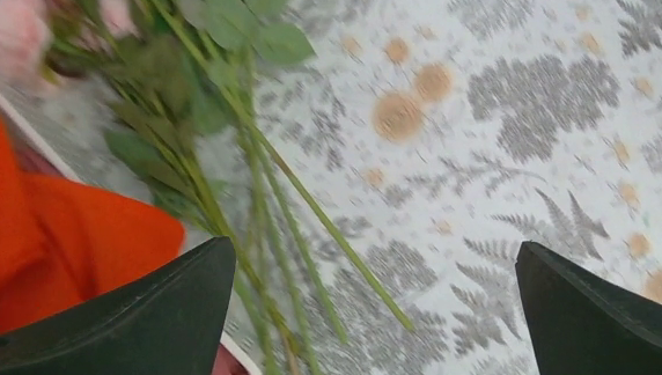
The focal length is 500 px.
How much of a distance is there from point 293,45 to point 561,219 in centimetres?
24.6

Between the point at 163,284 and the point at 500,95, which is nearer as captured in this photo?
the point at 163,284

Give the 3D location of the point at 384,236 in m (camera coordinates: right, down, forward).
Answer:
(0.042, 0.038, 0.380)

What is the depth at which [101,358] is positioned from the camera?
8.3cm

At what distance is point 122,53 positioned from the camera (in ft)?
1.115

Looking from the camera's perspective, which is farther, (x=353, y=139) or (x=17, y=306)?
(x=353, y=139)

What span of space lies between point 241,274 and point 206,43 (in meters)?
0.166

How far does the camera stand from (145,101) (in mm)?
347

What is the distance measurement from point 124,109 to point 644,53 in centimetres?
41.2

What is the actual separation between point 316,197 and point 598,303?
30.1 centimetres

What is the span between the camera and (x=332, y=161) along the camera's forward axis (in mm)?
387

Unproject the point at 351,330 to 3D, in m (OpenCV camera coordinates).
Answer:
(0.016, 0.106, 0.372)

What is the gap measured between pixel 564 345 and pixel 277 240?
11.27 inches

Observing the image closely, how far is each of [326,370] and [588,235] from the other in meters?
0.230

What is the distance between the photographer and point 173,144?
1.139 ft

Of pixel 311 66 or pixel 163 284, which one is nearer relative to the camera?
pixel 163 284

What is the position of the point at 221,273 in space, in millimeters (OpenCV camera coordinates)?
(-30, 24, 142)

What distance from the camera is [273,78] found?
0.396m

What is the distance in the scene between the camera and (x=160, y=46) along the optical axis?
0.340m

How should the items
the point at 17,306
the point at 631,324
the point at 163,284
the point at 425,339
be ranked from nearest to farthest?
the point at 631,324, the point at 163,284, the point at 17,306, the point at 425,339

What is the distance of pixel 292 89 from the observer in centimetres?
39.4

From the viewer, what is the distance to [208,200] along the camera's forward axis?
362 mm

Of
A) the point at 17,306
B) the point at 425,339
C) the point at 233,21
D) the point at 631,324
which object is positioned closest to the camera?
the point at 631,324
